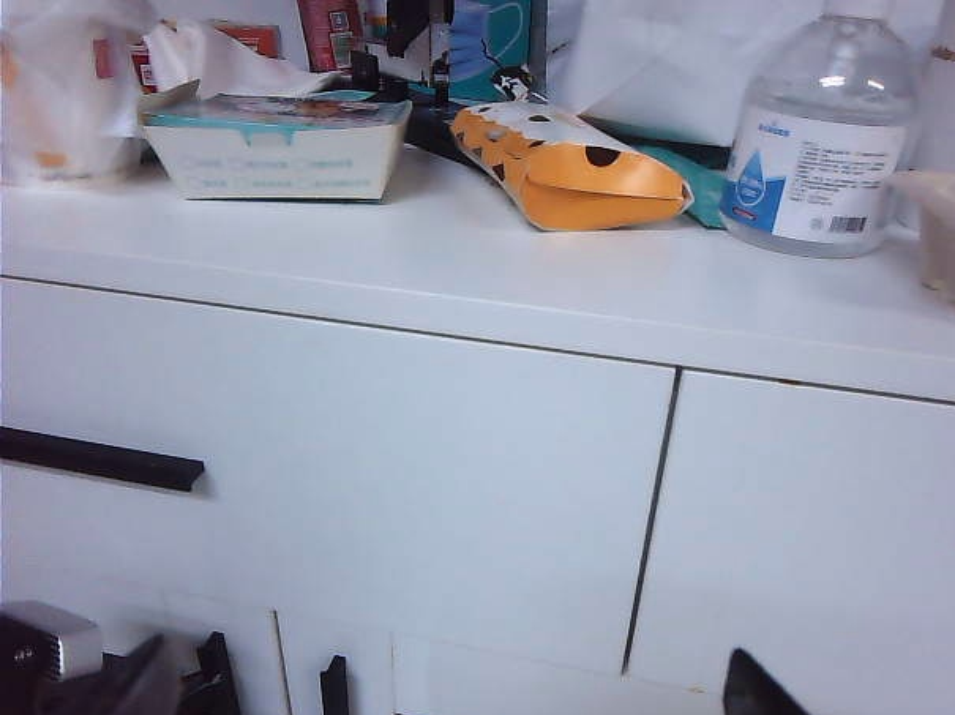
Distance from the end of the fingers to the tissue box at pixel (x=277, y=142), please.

33.7 cm.

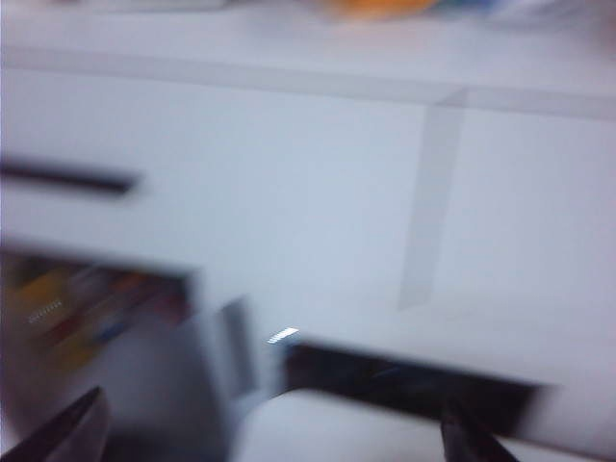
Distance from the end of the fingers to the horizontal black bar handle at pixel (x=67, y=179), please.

34.4 cm.

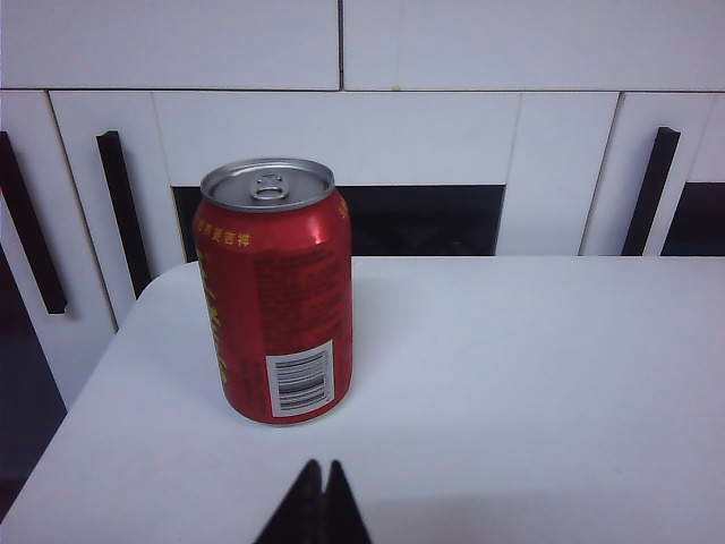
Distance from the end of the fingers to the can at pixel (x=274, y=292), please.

11.5 cm.

